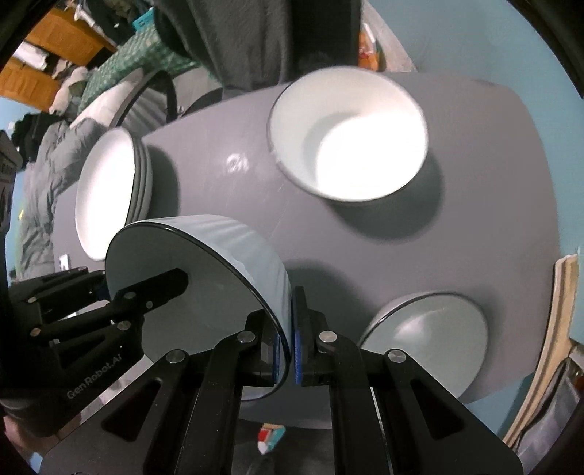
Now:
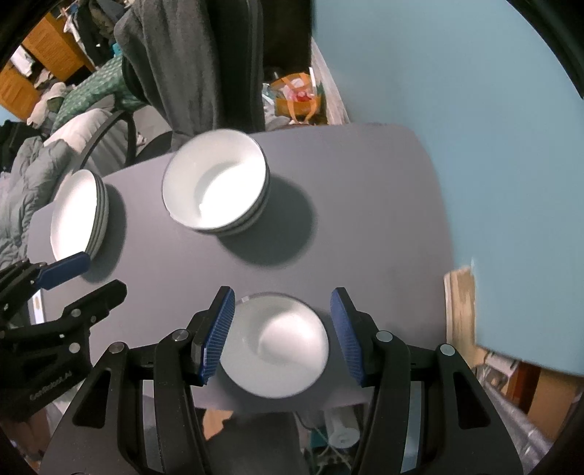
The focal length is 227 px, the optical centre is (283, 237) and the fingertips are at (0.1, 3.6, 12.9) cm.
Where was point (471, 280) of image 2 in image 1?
[577, 268]
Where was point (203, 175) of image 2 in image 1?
[313, 125]
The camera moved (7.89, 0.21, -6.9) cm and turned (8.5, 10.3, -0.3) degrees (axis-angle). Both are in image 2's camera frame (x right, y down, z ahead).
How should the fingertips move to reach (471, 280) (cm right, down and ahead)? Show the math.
Match in image 1: (577, 268)
Lens distortion: too large to triangulate
Depth by eye ≈ 17.8 cm
Right of the camera ≈ 20.0 cm
Down from the camera ≈ 4.5 cm
Offset = (right, down, depth) − fingertips = (20.0, 4.5, 17.8) − (0.1, 3.6, 12.9) = (19.9, 0.9, 4.9) cm
Between the fingers? no
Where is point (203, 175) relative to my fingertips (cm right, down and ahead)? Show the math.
Match in image 1: (313, 125)
Lens distortion: too large to triangulate
Depth by eye ≈ 23.3 cm
Right of the camera ≈ -8.9 cm
Down from the camera ≈ -6.9 cm
Offset = (right, down, depth) − fingertips = (-8.9, -6.9, 23.3) − (0.1, 3.6, 12.9) = (-9.0, -10.5, 10.4) cm
Between the fingers? no
